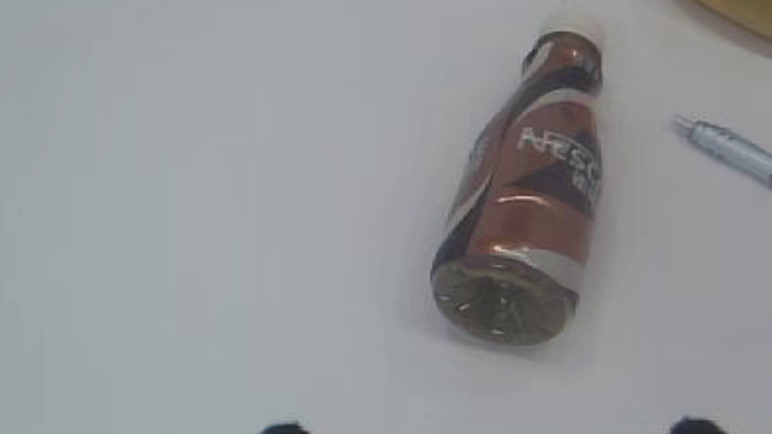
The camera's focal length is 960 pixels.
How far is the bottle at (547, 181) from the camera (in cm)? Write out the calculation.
True size ≈ 5.4 cm
Edge pixels: (469, 155), (596, 197)
Size in the image = √((596 - 469)² + (197 - 155)²) = 134 px
Distance from the camera = focal length · true size / size in the image = 960 · 5.4 / 134 = 38.7 cm
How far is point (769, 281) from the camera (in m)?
0.412
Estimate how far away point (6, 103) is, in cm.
47.4
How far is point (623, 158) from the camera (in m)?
0.453
